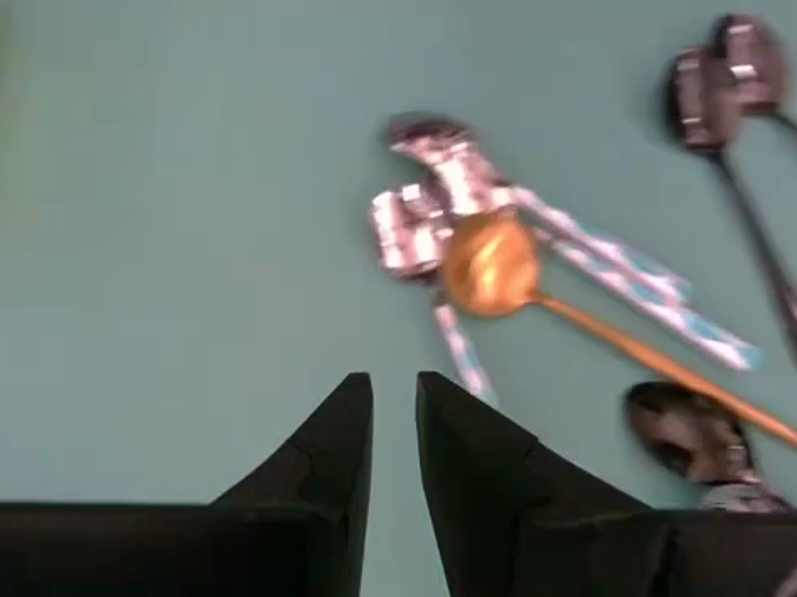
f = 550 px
Which of the image's two halves, left or right, should you print if you want the dark black spoon at column 690, row 430 out of the print?
left

Suppose the copper spoon handle at column 599, row 328 were carried across to the other side of the gripper. Would the gripper then be to the left of it, as the camera sees it?
no

On a round trip from its current spot to the gold spoon at column 491, row 270 and back, does the gripper's return leg head left in the camera view?
yes

Sweeping upward from the bottom border of the picture, would the dark black spoon at column 690, row 430 be reached before the gold spoon at column 491, row 270?
yes

If this photo were flipped top-to-bottom, on which side of centre would the dark black spoon at column 690, row 430 be: left or right?
right

Which side of the gripper, right or left, faces toward the gold spoon at column 491, row 270 in the camera image?
right

